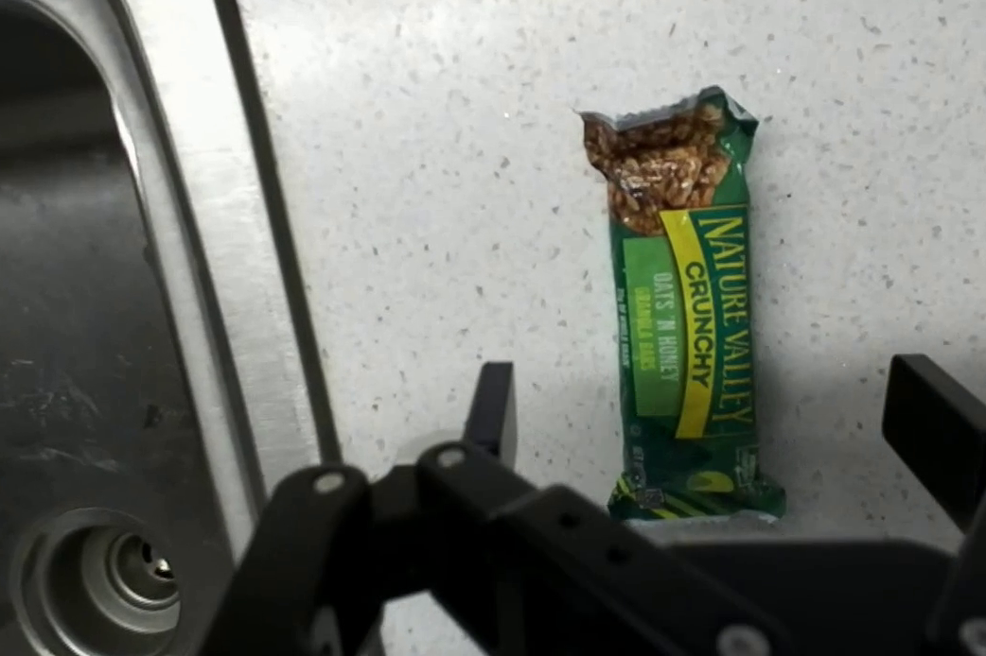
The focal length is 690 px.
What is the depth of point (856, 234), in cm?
21.5
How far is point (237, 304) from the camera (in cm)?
23.5
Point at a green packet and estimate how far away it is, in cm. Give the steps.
Pixel: (667, 153)
Endpoints: (669, 107), (697, 515)
Size in pixels = sqrt((697 - 669)**2 + (515 - 107)**2) = 409 px
Physical size ~ 12.0 cm
Depth = focal length * physical size / size in pixels = 690 * 12.0 / 409 = 20.2 cm
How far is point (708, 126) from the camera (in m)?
0.195
